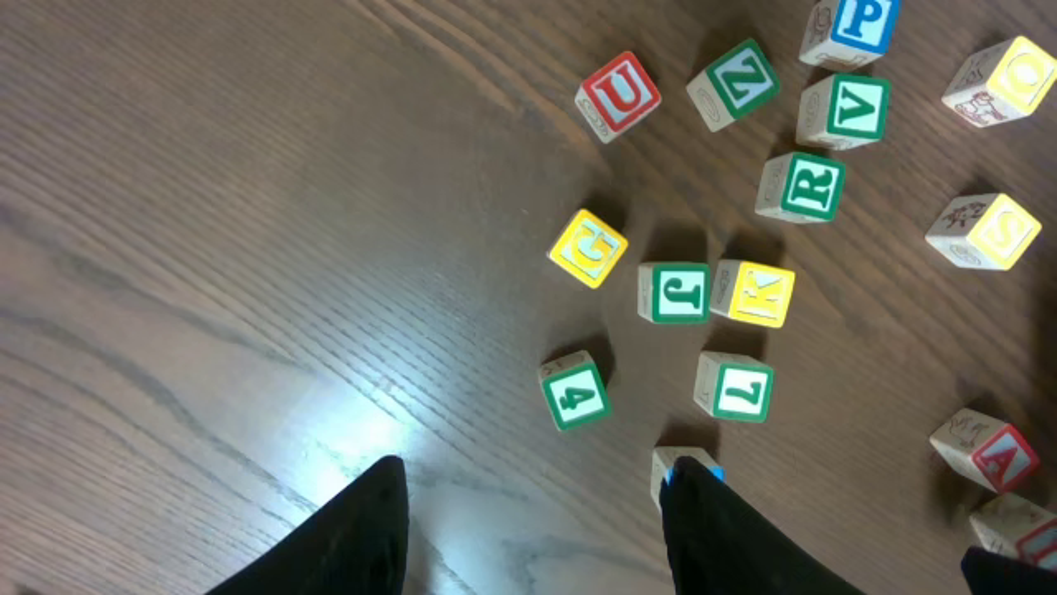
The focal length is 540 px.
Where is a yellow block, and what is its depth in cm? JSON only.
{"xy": [588, 248], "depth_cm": 26.8}
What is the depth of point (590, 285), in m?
0.270
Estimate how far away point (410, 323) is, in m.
0.299
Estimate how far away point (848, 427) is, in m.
0.315
